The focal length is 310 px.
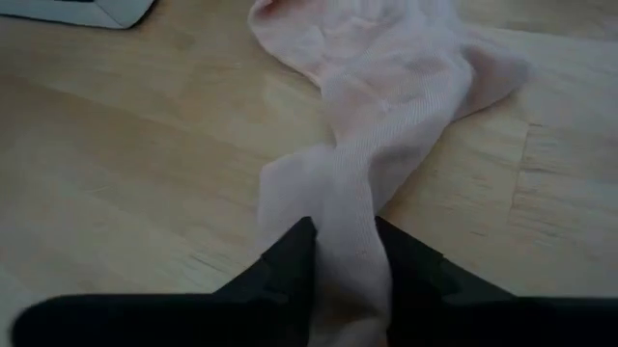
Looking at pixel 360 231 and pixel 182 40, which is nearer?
pixel 360 231

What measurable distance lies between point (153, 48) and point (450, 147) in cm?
15.0

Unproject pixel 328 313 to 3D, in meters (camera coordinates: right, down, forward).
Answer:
(0.005, 0.040, 0.089)

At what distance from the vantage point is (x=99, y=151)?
0.142 metres

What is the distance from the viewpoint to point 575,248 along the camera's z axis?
3.74 inches

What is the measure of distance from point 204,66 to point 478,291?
0.466ft

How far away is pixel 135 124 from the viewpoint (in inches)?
5.64

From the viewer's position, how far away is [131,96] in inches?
5.89

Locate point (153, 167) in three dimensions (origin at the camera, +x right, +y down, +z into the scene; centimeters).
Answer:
(-6.8, -0.3, 13.3)

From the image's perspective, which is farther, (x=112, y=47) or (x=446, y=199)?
(x=112, y=47)

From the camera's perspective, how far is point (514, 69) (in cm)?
11.1

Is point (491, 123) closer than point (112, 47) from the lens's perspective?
Yes

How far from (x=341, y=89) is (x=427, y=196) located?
51mm

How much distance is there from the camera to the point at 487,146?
109 mm

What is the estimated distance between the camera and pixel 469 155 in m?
0.109

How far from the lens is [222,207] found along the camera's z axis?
12.1cm

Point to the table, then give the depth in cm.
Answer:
(117, 194), 13.2 cm

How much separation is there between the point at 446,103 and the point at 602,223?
60 mm
